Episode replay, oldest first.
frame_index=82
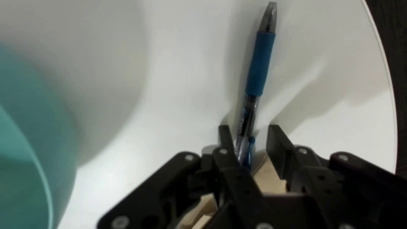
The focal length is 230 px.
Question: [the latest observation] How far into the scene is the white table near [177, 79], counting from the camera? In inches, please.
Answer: 5.9 in.

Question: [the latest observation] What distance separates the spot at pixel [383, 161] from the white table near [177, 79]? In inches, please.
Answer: 6.4 in.

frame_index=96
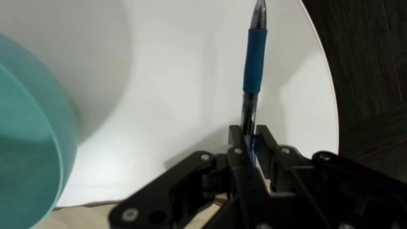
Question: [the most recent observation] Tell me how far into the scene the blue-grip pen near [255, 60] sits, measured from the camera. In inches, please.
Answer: 5.7 in.

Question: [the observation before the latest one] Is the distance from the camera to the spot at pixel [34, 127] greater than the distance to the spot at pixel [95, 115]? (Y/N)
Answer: N.

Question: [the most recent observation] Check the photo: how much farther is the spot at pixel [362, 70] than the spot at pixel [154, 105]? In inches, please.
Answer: 30.0 in.

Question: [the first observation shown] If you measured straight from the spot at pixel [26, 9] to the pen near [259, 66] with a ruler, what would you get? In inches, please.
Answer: 5.5 in.

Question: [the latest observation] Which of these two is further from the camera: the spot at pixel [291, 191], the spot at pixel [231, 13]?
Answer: The spot at pixel [231, 13].

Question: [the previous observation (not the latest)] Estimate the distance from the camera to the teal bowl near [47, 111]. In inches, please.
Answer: 4.5 in.

